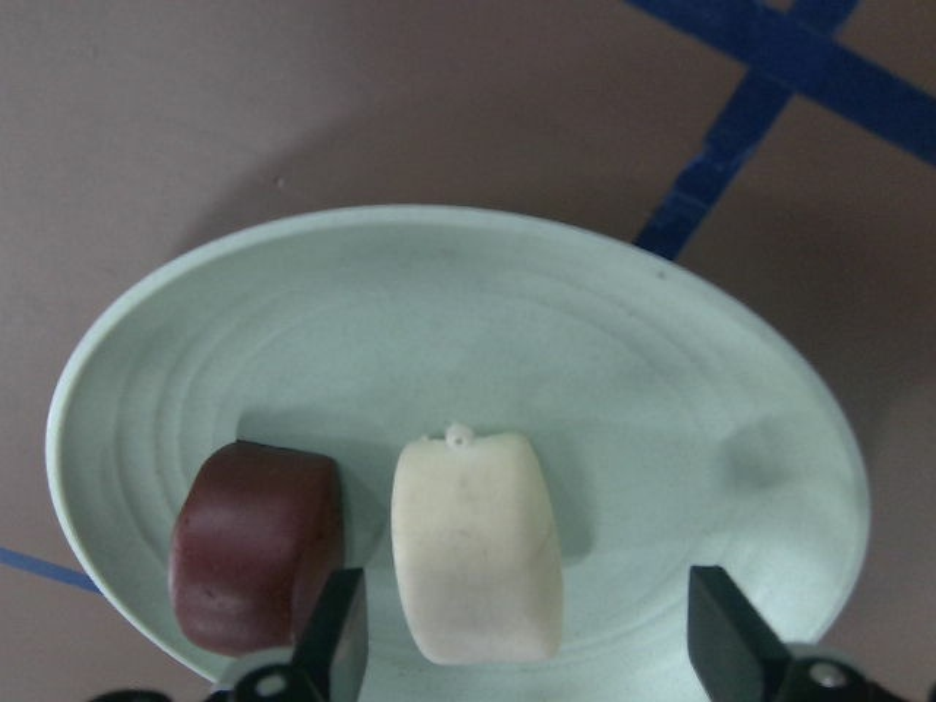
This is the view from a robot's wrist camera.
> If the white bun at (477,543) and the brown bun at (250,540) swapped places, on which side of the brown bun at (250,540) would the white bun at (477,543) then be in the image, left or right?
left
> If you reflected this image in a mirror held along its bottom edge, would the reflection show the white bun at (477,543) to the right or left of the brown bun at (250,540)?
right
